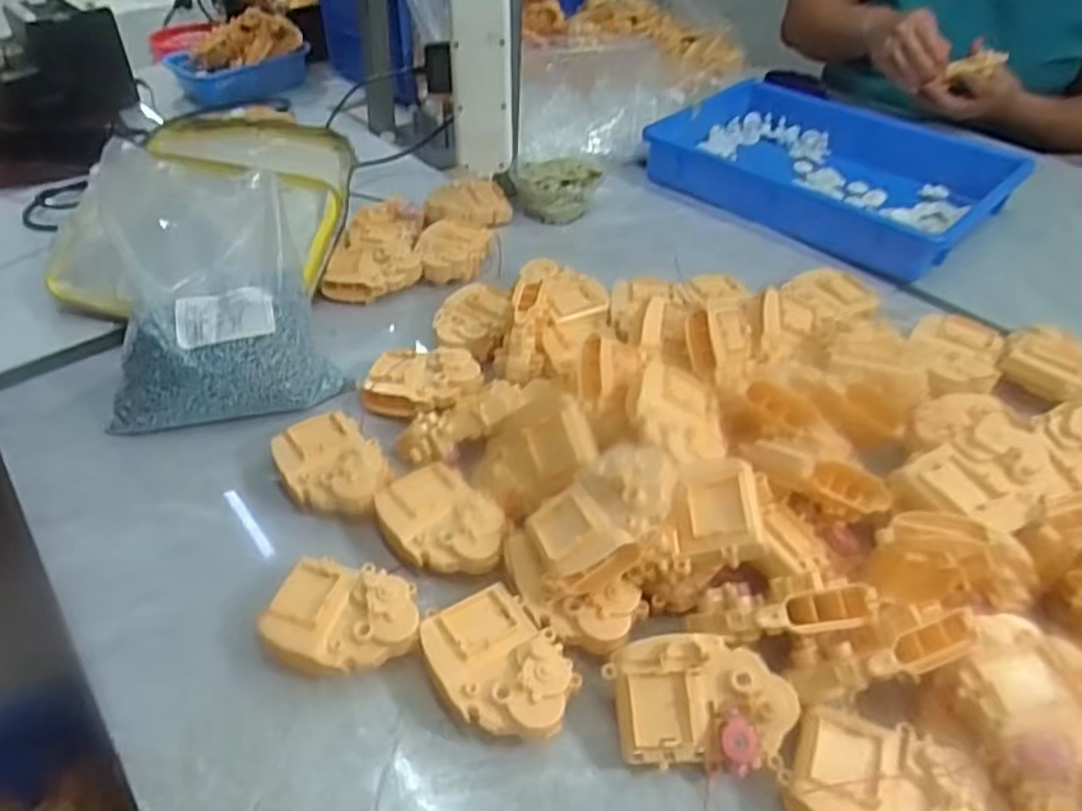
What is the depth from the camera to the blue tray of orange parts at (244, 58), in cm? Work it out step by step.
Opposite edges: (183, 93), (302, 34)
Actual size parallel to the image plane ≈ 21.5 cm
Apparent size = √((302 - 183)² + (93 - 34)²) = 133 px
Focal length ≈ 740 px
Distance = focal length · actual size / apparent size = 740 · 21.5 / 133 = 119.6 cm
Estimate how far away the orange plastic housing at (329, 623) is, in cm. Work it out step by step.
Opposite edges: (258, 618), (421, 618)
Actual size parallel to the image plane ≈ 10.4 cm
Apparent size = 421 - 258 = 163 px
Distance = focal length · actual size / apparent size = 740 · 10.4 / 163 = 47.2 cm
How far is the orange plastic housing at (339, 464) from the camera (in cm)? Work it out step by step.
Opposite edges: (273, 463), (390, 463)
Actual size parallel to the image plane ≈ 8.9 cm
Apparent size = 390 - 273 = 117 px
Distance = focal length · actual size / apparent size = 740 · 8.9 / 117 = 56.3 cm
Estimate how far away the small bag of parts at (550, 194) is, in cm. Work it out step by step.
Opposite edges: (509, 175), (602, 175)
Actual size parallel to the image plane ≈ 11.0 cm
Apparent size = 602 - 509 = 93 px
Distance = focal length · actual size / apparent size = 740 · 11.0 / 93 = 87.5 cm
